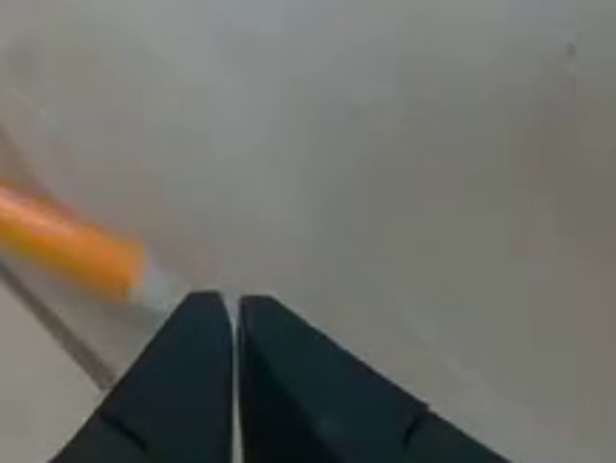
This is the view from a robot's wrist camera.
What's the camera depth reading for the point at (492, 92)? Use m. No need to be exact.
0.11 m

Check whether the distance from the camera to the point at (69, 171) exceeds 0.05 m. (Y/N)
Y

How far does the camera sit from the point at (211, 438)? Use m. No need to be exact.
0.07 m

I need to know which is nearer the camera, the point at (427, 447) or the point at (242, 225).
the point at (427, 447)

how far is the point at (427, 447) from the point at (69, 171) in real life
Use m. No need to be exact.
0.08 m

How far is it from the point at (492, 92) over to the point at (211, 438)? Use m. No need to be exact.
0.06 m

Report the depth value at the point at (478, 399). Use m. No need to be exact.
0.12 m

